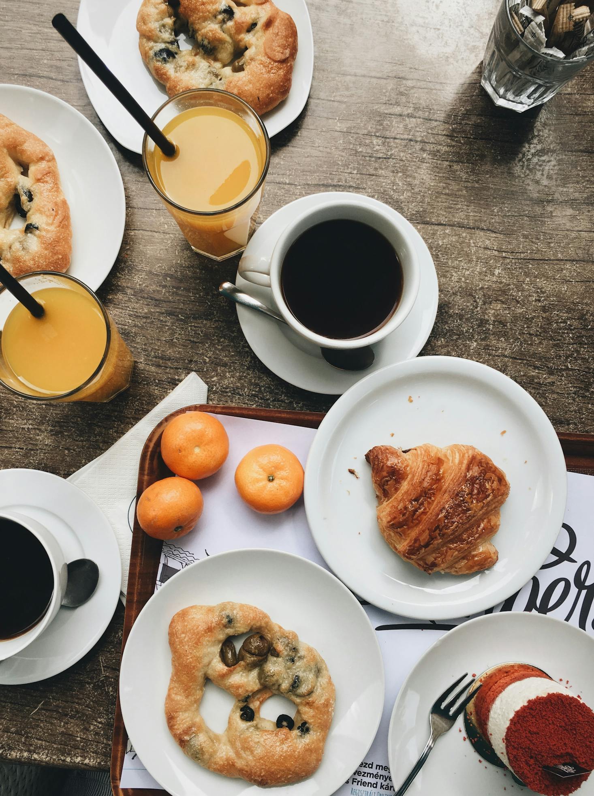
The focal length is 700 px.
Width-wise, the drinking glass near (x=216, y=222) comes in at 3.1 inches.
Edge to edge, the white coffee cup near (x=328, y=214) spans 4.0 inches.
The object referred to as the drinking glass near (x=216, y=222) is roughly 4.7 inches long.
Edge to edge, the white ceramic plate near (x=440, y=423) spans 7.5 inches.
